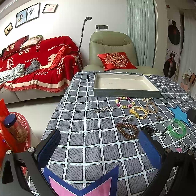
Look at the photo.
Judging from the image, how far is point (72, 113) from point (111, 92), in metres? 0.161m
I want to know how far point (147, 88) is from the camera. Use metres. 0.423m
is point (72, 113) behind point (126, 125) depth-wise yes
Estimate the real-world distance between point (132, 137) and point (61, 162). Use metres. 0.171m
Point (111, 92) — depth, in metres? 0.343m
